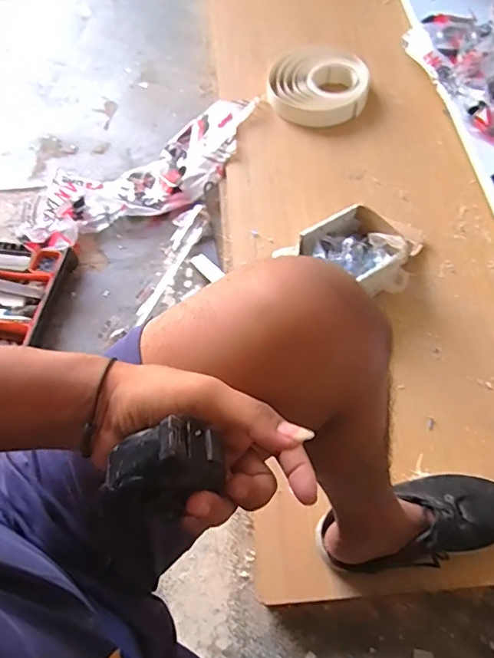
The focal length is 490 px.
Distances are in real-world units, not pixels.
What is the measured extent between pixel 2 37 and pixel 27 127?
381 mm

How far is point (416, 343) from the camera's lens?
0.81 m

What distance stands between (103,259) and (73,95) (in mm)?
542

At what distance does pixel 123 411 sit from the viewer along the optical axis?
0.27m

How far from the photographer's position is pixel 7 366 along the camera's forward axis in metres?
0.28

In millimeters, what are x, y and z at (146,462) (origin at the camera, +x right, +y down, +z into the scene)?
(-50, 67, 249)

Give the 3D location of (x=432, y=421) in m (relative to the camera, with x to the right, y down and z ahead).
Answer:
(0.281, 0.140, 0.751)

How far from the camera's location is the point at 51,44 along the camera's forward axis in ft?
4.41

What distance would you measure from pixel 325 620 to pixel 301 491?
0.52m

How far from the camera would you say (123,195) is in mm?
1051

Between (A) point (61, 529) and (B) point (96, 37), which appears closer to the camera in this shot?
(A) point (61, 529)

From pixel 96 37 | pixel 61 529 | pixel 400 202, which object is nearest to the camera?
pixel 61 529

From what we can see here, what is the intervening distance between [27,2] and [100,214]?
0.92m

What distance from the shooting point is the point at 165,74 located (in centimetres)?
128.5

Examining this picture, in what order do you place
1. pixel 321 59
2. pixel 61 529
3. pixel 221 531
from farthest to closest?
pixel 321 59
pixel 221 531
pixel 61 529

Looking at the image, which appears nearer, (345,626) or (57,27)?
(345,626)

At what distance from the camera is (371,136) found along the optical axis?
3.423ft

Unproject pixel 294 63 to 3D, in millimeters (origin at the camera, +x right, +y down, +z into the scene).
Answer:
(108, -596, 1108)

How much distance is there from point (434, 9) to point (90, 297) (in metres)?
1.01

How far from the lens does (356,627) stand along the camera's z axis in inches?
27.25

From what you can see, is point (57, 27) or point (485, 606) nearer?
point (485, 606)

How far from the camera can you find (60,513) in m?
0.38

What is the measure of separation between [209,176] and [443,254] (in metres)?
0.49
